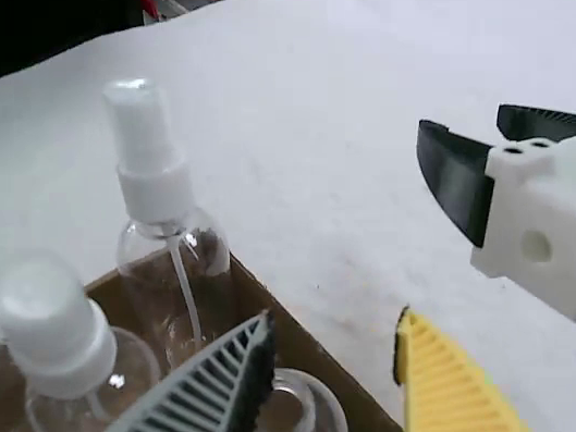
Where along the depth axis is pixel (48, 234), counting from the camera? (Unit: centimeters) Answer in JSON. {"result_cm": 30.5}
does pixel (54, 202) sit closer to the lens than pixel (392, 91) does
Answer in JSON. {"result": true}
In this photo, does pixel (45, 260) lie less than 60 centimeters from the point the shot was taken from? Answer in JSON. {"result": true}
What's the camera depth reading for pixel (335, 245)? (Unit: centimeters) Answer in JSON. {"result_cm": 30.4}
